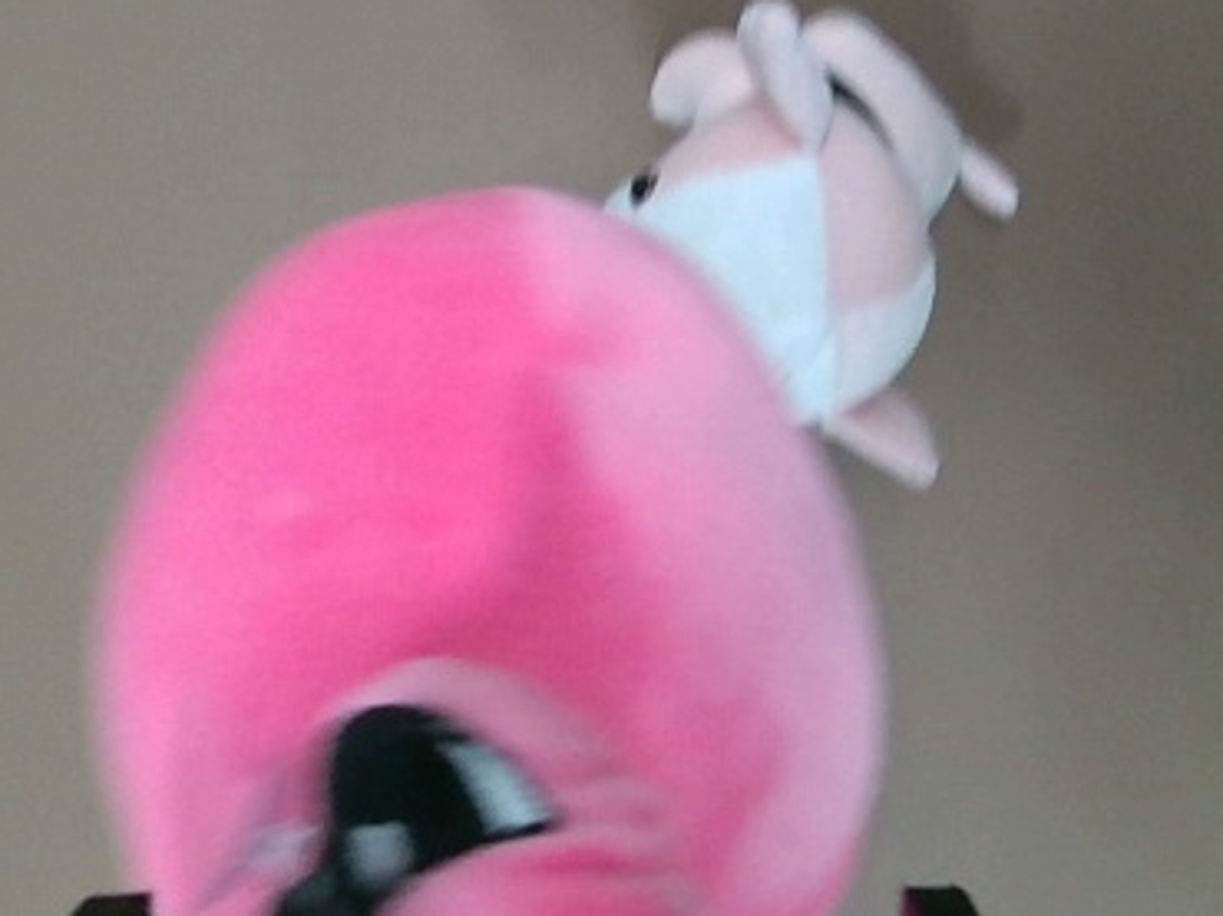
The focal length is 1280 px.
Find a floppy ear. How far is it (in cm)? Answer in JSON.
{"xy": [791, 77], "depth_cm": 38.0}
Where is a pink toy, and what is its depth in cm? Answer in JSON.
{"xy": [490, 669], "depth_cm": 18.4}
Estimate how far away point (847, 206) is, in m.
0.389
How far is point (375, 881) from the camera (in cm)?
17.1
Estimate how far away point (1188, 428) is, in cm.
58.6
